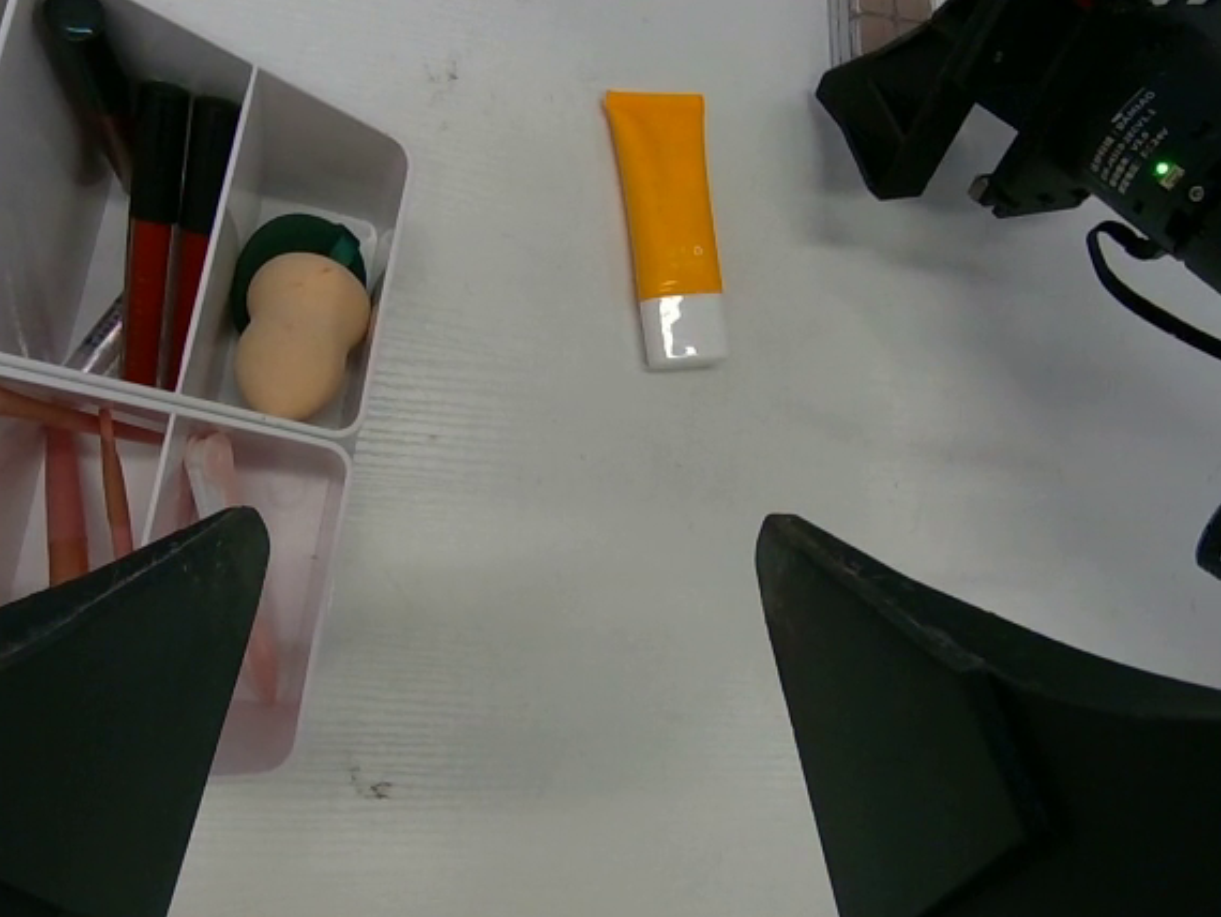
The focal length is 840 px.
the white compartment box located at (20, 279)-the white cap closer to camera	white compartment box
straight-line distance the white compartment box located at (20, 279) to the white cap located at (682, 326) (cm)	22.5
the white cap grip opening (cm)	3.2
